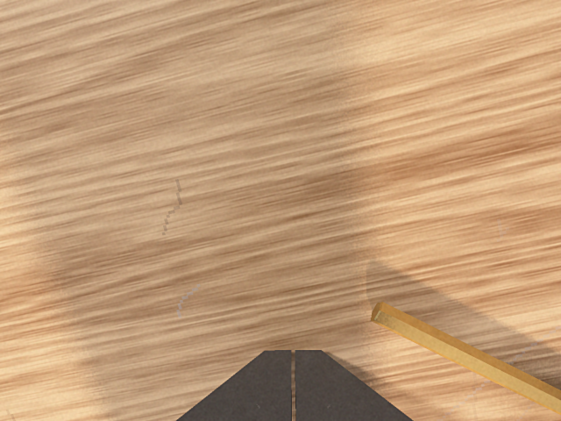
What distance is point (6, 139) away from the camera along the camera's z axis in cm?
10.5

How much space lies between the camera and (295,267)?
0.108 m

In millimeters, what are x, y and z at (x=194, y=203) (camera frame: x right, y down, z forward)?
(-19, -1, 106)

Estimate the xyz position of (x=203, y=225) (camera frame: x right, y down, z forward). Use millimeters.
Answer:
(-17, 3, 107)

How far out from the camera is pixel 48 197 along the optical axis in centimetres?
10.8

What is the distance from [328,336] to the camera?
111mm

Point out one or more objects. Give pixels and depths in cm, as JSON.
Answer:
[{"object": "hex key", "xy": [466, 356], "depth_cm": 10.5}]

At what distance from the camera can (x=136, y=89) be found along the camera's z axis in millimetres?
101

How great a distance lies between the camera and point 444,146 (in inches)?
3.94

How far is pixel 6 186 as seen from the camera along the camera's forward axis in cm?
10.8

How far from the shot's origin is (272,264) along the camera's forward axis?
0.354 ft
